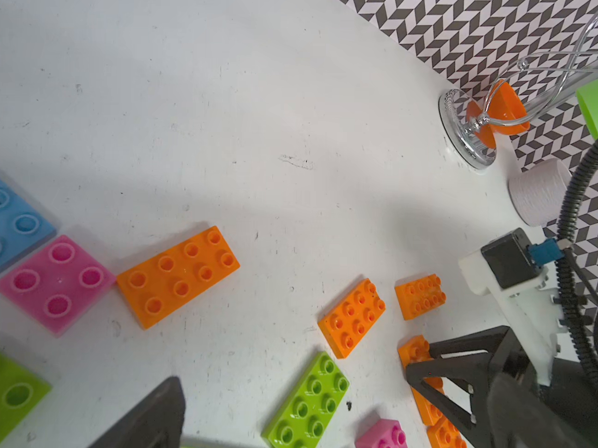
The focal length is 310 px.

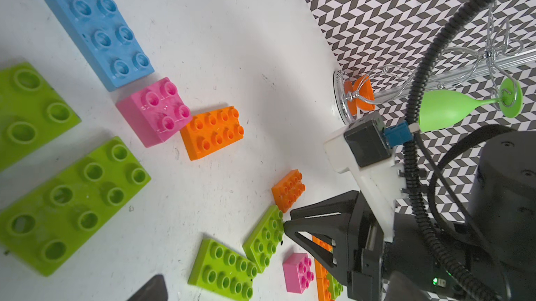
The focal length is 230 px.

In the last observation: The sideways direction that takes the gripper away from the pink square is right.
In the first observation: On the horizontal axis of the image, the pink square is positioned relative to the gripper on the left.
